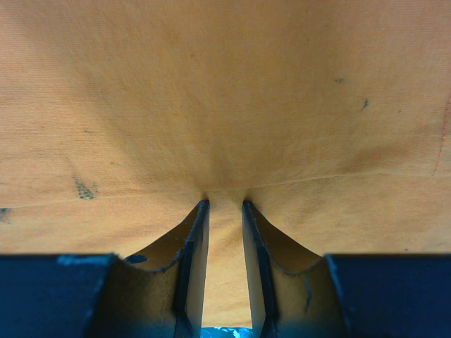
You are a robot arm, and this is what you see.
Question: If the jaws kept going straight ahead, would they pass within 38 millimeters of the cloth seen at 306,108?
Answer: No.

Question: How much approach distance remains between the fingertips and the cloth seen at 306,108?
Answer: 0.008 meters.

